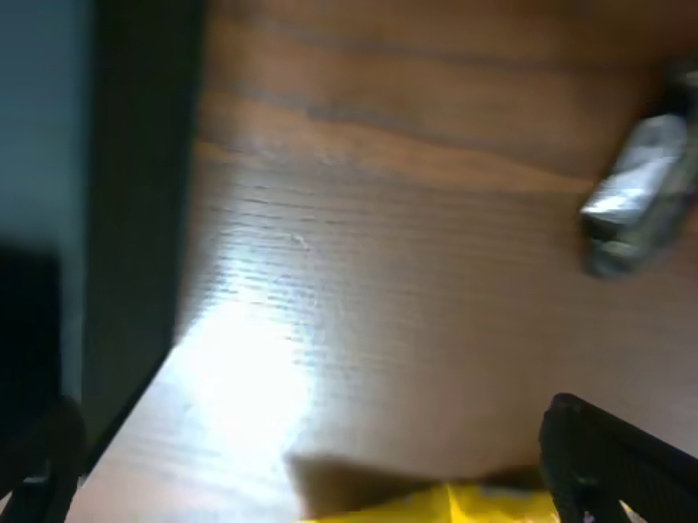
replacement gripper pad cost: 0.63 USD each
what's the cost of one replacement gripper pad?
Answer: 0.63 USD
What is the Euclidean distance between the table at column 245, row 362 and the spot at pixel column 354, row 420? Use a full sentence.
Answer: The distance separating the table at column 245, row 362 and the spot at pixel column 354, row 420 is roughly 60 mm.
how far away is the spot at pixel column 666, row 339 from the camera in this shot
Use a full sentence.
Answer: The spot at pixel column 666, row 339 lies at roughly 213 mm from the camera.
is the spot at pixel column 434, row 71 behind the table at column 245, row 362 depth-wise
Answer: No.
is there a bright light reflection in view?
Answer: yes, there is
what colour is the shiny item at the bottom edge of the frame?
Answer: bright yellow
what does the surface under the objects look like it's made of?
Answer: It looks like wood with a glossy finish.
